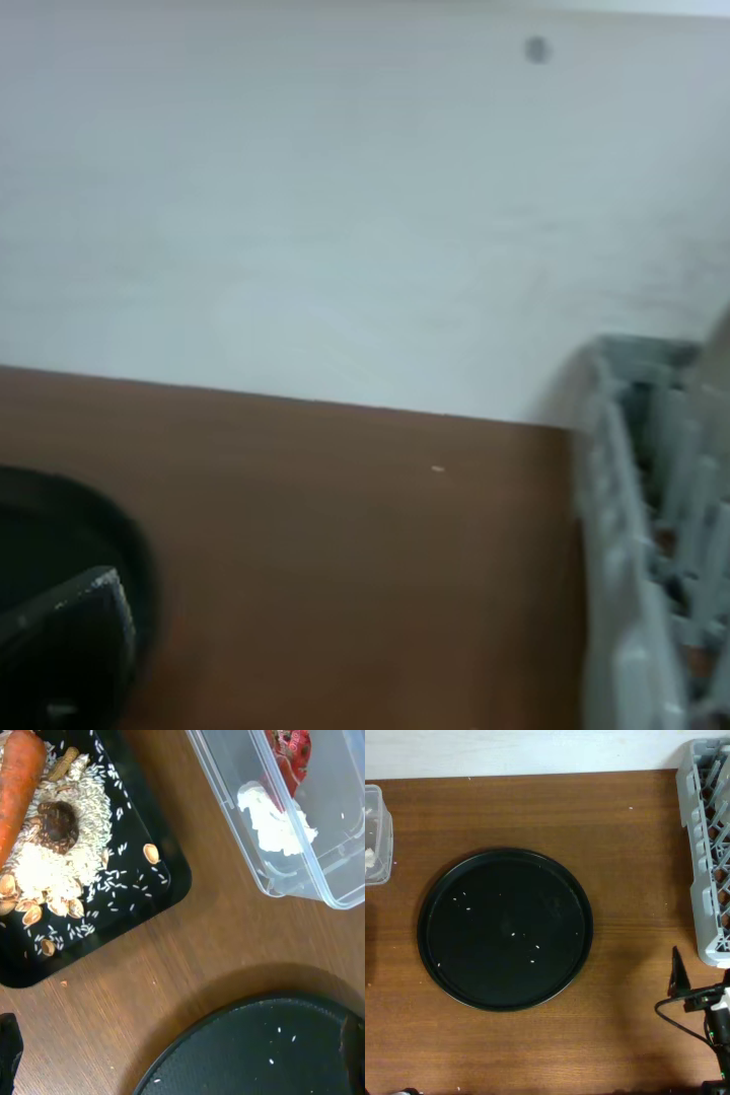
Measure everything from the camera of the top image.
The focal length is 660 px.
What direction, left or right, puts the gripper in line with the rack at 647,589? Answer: Right.
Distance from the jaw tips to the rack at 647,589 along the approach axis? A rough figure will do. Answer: About 0.13 meters.
